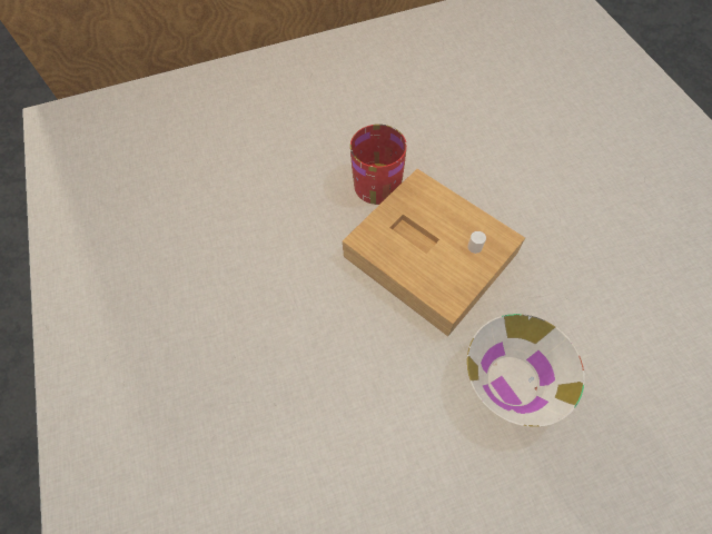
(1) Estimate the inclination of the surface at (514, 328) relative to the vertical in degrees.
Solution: 31
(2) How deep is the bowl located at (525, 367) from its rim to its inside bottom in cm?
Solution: 4.8
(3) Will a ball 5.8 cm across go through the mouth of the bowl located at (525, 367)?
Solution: Yes.
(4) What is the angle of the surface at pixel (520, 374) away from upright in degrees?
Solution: 90
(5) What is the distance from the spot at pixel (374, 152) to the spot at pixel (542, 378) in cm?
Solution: 34.3
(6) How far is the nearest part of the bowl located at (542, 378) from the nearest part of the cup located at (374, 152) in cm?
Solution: 20.9
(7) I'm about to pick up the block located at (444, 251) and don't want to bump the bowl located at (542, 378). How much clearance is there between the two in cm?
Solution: 2.9
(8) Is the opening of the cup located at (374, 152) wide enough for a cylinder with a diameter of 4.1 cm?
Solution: Yes.
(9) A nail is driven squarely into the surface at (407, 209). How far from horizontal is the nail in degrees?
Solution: 88
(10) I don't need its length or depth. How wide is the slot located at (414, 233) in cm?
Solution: 2.6
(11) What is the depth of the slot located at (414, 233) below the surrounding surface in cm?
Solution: 1.2
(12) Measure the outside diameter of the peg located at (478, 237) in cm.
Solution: 1.7
